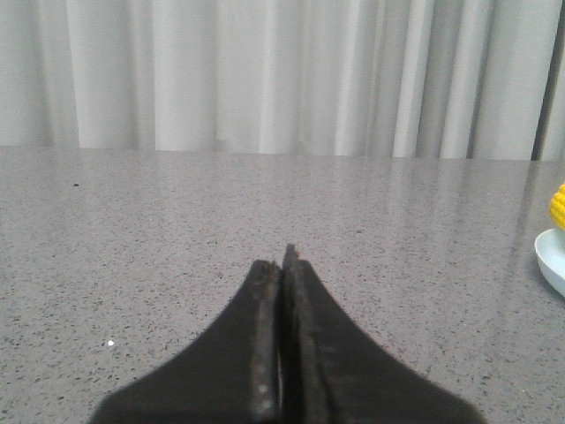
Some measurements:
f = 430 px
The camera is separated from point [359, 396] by 6.1 centimetres.
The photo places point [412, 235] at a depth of 42.9 centimetres.
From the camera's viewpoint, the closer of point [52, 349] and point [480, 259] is point [52, 349].
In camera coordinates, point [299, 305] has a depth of 9.3 centimetres.
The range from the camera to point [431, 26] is 70.1 centimetres.
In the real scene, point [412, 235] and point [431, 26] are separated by 42.7 centimetres, point to point.
